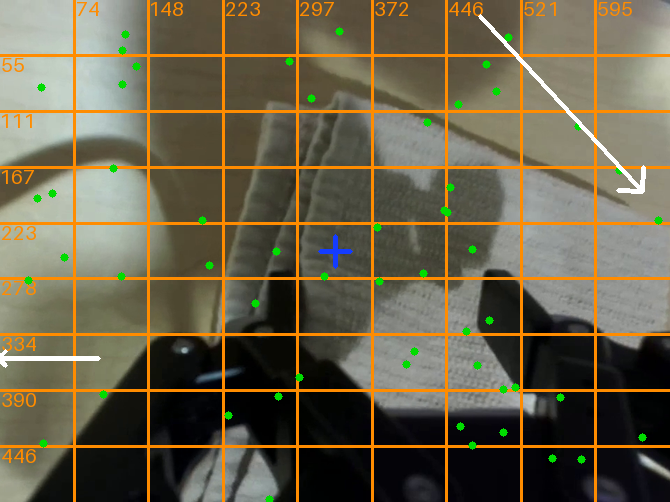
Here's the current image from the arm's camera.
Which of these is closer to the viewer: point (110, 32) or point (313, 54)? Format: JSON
{"result": "point (110, 32)"}
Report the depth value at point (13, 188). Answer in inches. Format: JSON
{"result_in": 5.8}
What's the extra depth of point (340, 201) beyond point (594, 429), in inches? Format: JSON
{"result_in": 3.6}
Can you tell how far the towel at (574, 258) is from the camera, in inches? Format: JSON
{"result_in": 8.6}
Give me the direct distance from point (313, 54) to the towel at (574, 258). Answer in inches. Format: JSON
{"result_in": 5.3}
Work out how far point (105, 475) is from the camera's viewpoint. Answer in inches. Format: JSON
{"result_in": 3.1}
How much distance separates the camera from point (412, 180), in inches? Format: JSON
{"result_in": 7.5}
